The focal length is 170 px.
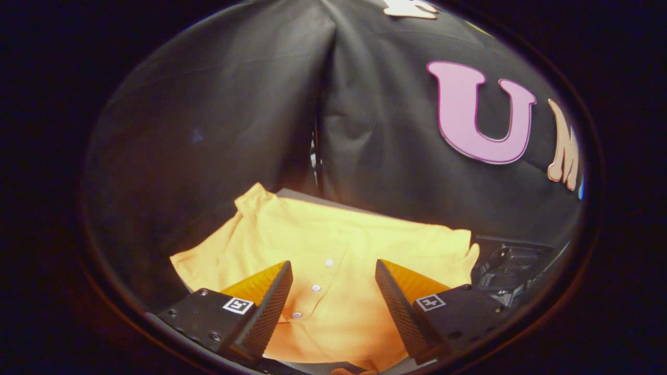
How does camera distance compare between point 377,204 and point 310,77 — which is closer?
point 310,77

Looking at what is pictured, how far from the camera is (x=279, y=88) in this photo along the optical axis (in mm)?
405

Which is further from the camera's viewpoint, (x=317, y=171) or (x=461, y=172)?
(x=317, y=171)

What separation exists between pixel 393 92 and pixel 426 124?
0.137m

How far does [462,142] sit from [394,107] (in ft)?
0.730

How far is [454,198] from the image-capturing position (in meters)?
0.445

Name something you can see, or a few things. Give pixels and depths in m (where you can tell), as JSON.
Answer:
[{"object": "yellow polo shirt", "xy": [333, 245], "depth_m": 0.221}, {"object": "black cloth wall", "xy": [208, 130]}]

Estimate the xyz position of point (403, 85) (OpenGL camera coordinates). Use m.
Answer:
(0.179, 0.343, -0.353)

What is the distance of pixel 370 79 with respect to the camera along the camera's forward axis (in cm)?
38.8

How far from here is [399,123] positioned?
0.432 meters

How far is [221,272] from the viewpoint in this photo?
0.547 ft

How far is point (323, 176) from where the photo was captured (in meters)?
0.644

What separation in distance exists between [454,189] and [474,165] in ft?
0.353

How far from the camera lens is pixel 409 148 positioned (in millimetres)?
460

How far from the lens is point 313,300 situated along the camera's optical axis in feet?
0.490

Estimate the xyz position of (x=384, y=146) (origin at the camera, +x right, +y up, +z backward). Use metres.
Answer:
(0.143, 0.171, -0.497)

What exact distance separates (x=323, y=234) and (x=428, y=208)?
0.420 meters

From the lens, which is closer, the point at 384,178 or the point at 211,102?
the point at 211,102
